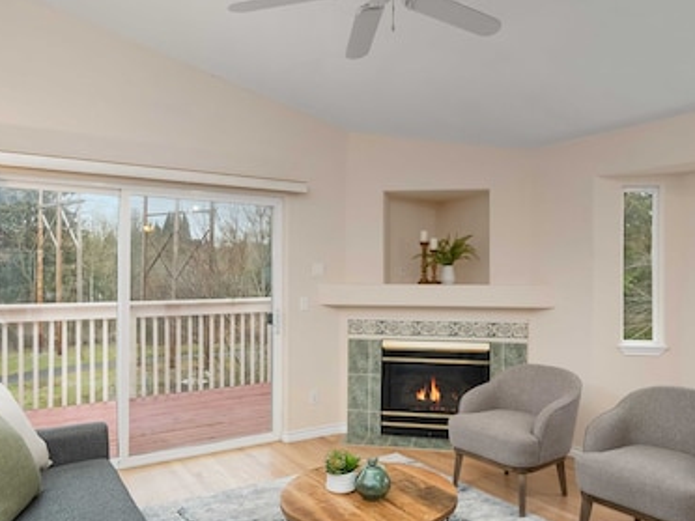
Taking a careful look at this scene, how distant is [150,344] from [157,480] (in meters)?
0.98

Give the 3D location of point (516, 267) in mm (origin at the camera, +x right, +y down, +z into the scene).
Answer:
(1421, 66, 4700)

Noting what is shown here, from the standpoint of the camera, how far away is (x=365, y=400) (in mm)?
4703

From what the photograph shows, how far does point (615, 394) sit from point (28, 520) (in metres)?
3.74

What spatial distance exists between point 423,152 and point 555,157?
1079mm

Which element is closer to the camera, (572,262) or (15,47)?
(15,47)

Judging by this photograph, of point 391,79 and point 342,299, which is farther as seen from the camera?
point 342,299

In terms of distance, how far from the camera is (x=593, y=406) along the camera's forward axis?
422 cm

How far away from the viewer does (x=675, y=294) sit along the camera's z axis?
4.11 metres

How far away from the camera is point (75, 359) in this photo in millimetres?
4038

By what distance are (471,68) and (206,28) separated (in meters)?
1.65

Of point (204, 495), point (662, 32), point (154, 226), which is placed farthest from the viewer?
point (154, 226)

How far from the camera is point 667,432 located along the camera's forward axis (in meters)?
3.03

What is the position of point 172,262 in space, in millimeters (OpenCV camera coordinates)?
(-1308, 20, 4362)

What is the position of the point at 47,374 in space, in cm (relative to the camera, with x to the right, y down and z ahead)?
(-204, 78, 398)

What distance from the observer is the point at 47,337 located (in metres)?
3.93

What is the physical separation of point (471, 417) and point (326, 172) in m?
2.36

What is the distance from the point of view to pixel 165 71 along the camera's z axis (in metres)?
4.15

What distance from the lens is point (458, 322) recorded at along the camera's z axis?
4.60 meters

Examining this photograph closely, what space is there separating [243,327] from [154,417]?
943 millimetres

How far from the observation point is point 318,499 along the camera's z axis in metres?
2.39

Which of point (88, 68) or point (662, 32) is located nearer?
point (662, 32)

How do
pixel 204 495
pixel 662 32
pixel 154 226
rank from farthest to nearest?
1. pixel 154 226
2. pixel 204 495
3. pixel 662 32
